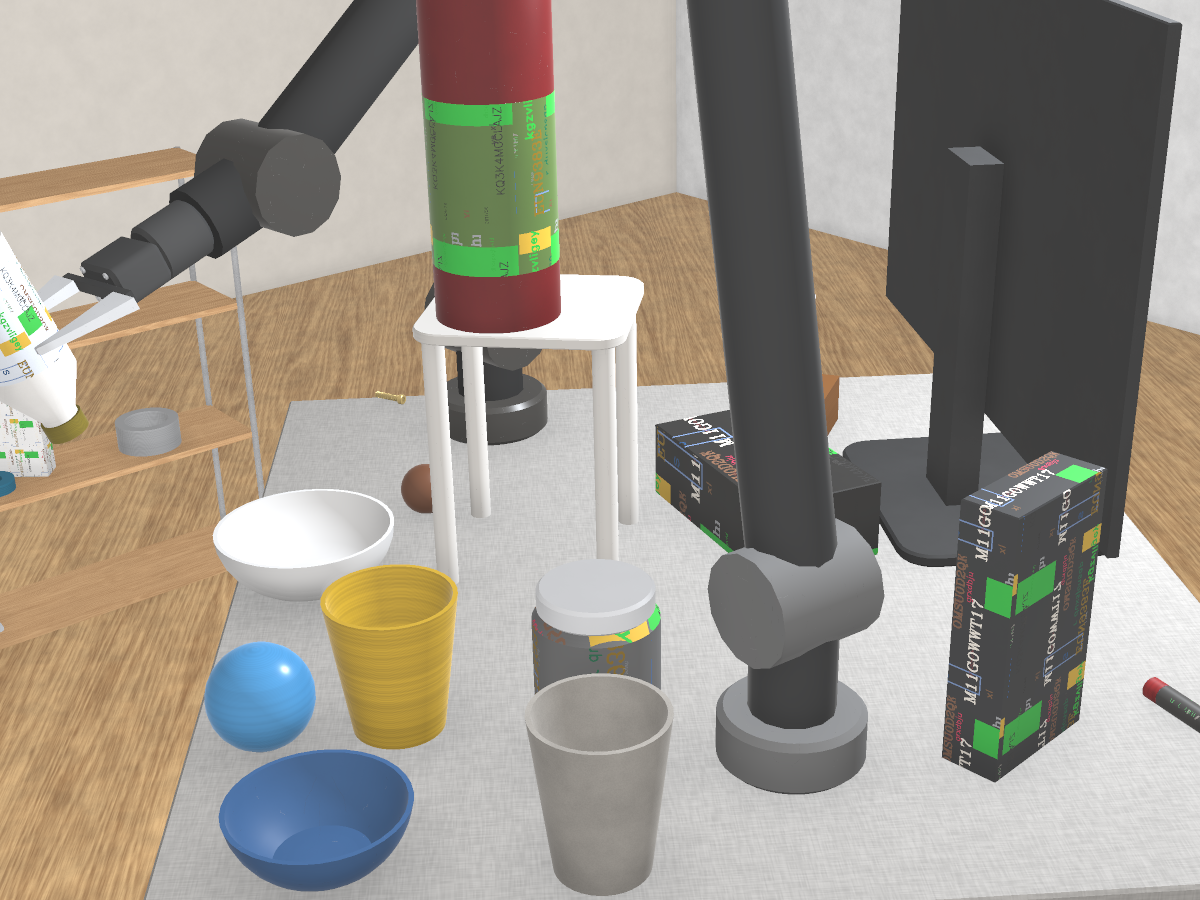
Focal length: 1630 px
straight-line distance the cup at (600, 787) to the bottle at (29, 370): 524 mm
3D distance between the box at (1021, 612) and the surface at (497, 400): 624 mm
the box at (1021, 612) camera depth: 917 mm
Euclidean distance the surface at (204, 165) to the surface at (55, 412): 223 mm
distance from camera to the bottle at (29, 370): 1103 mm
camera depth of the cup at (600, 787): 830 mm
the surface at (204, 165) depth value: 1224 mm
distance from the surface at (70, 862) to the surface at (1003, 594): 1675 mm
